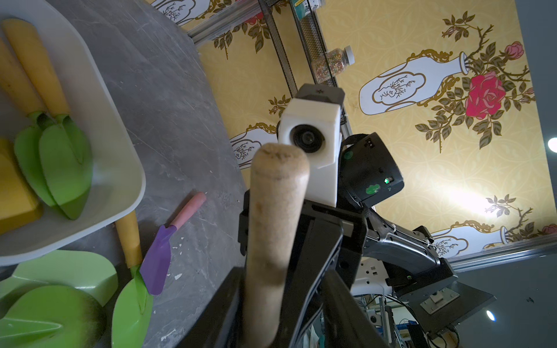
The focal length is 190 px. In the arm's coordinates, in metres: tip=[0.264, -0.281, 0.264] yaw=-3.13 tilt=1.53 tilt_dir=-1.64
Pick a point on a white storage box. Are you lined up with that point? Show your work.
White storage box: at (119, 174)
Going straight down, the gripper lands: left of the picture
Gap right in the picture ≈ -0.038 m (measured in the arm's xy plane; from this camera angle, the point appears right of the landing spot)
Gap up in the picture ≈ 0.164 m
Picture right, in the arm's axes = (cos(yaw), sin(yaw)) = (cos(-3.13), sin(-3.13)) = (-1.000, -0.012)
Picture up, in the arm's axes = (-sin(yaw), cos(yaw)) = (0.012, -1.000)
Move = gap right * picture right + gap up * picture up = -0.038 * (-1.000, -0.012) + 0.164 * (0.012, -1.000) = (0.040, -0.164) m
Goal = tip + move = (0.264, -0.281) + (0.040, -0.164) = (0.304, -0.445) m
Distance to move = sqrt(0.040^2 + (-0.164)^2) = 0.169 m
Lined up (within 0.02 m)? 0.169 >= 0.02, so no
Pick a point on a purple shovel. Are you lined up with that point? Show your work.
Purple shovel: at (155, 265)
Going straight down, the gripper lands: left of the picture
Gap right in the picture ≈ 0.085 m
Gap up in the picture ≈ 0.119 m
Picture right, in the arm's axes = (cos(yaw), sin(yaw)) = (cos(-3.13), sin(-3.13)) = (-1.000, -0.012)
Picture up, in the arm's axes = (-sin(yaw), cos(yaw)) = (0.012, -1.000)
Move = gap right * picture right + gap up * picture up = 0.085 * (-1.000, -0.012) + 0.119 * (0.012, -1.000) = (-0.084, -0.120) m
Goal = tip + move = (0.264, -0.281) + (-0.084, -0.120) = (0.180, -0.401) m
Distance to move = sqrt((-0.084)^2 + (-0.120)^2) = 0.146 m
Lined up (within 0.02 m)? 0.146 >= 0.02, so no
